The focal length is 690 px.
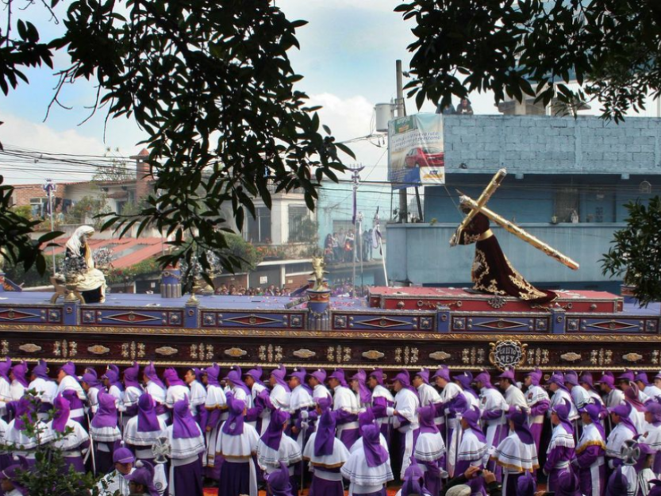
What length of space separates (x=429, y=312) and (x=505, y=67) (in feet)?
26.4

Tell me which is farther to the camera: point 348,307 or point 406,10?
point 348,307

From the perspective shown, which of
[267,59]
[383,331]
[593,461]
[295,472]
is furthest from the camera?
[383,331]

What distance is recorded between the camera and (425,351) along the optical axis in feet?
42.2

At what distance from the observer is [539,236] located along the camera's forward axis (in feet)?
80.6

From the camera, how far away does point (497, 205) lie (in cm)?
2510

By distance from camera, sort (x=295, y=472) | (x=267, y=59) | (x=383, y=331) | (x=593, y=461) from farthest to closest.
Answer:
(x=383, y=331)
(x=295, y=472)
(x=593, y=461)
(x=267, y=59)

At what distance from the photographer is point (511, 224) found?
46.5ft

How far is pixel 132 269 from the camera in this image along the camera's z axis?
85.0 ft

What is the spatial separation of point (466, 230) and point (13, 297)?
9585mm

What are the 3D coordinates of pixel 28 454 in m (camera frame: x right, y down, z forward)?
(-3.82, 2.62, 8.79)

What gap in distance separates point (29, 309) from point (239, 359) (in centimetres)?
403

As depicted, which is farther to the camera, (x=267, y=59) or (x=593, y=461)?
(x=593, y=461)

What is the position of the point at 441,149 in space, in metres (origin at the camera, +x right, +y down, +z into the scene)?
(3.64, -3.22, 22.61)

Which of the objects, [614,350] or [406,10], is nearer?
[406,10]

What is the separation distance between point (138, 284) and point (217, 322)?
612 inches

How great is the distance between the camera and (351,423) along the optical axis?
380 inches

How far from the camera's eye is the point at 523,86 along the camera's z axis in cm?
516

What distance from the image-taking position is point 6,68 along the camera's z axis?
4.77 meters

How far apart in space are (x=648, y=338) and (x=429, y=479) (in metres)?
6.24

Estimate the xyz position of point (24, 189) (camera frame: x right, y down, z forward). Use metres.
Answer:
(-12.94, -2.49, 29.39)

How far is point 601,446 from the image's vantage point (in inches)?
327

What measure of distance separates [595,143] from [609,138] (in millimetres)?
592
